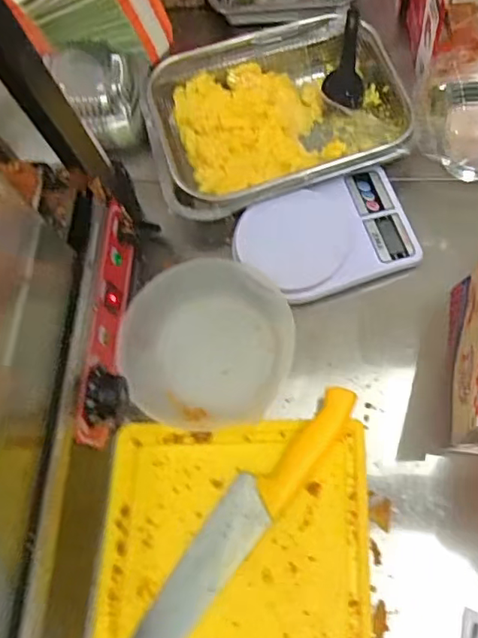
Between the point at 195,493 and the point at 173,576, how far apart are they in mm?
71

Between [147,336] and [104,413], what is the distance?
9.4 centimetres

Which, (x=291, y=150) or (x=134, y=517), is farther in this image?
(x=291, y=150)

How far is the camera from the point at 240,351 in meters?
0.602

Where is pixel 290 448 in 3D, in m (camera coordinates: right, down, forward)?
(0.057, 0.123, 0.554)

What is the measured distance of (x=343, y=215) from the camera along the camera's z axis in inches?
24.18

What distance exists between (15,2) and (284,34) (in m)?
0.313

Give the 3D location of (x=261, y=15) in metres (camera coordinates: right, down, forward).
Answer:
(0.036, -0.420, 0.731)

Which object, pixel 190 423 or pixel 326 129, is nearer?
pixel 190 423

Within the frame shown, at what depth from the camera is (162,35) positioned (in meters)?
0.759

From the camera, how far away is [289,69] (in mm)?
714

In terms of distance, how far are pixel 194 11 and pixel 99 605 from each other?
0.736 m

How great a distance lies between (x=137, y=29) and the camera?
70.5 centimetres

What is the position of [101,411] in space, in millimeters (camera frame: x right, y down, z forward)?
(-114, 79, 533)

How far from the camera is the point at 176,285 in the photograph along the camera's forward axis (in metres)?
0.596

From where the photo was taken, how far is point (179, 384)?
59.1cm

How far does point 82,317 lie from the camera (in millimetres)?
512

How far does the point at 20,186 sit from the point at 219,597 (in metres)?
0.389

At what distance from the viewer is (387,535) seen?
0.527 meters

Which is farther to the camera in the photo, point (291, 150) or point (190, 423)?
point (291, 150)

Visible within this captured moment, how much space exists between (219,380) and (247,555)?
0.169m
